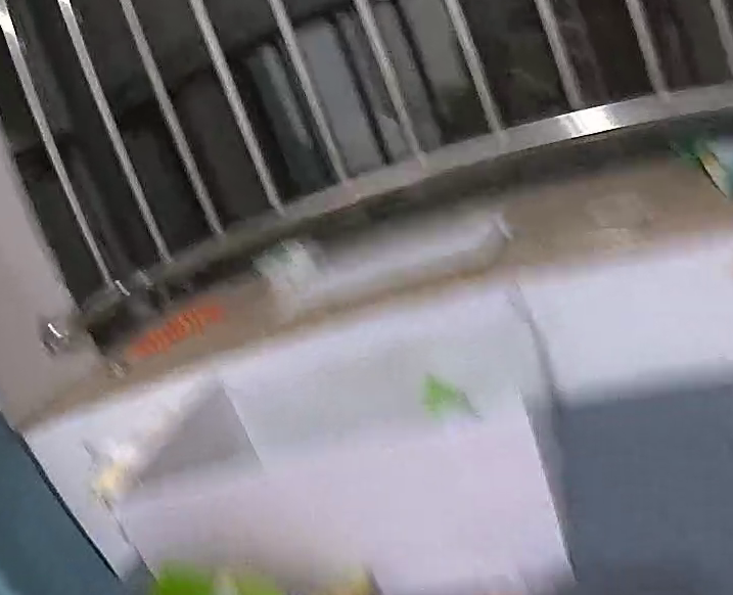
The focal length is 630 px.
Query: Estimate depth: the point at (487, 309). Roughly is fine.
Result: 49 centimeters from the camera.
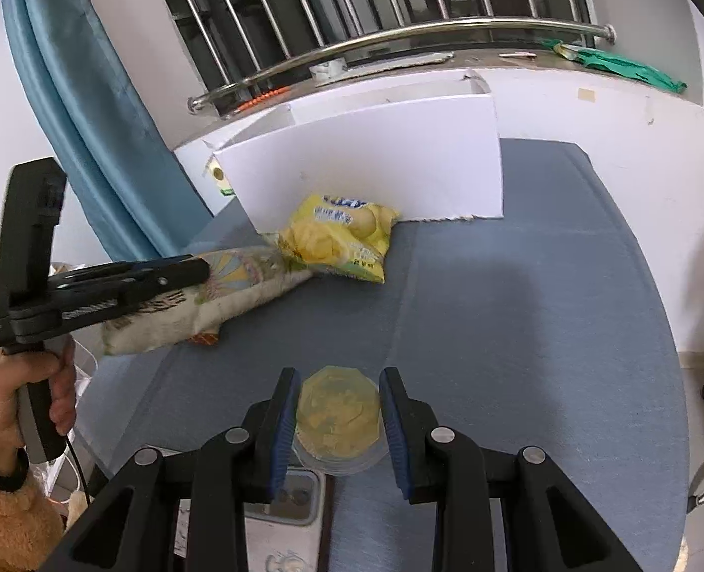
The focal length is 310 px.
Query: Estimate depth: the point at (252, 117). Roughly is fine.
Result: 51 centimeters from the camera.
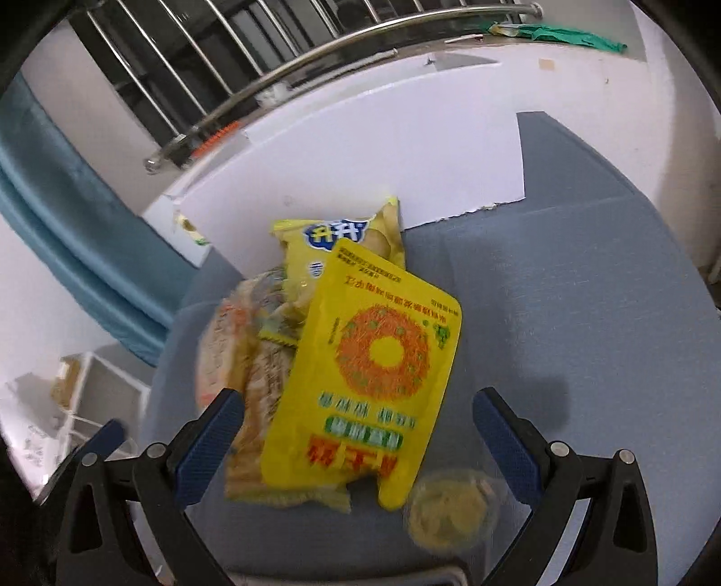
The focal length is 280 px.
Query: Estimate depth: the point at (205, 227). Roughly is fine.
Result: 22 centimeters from the camera.
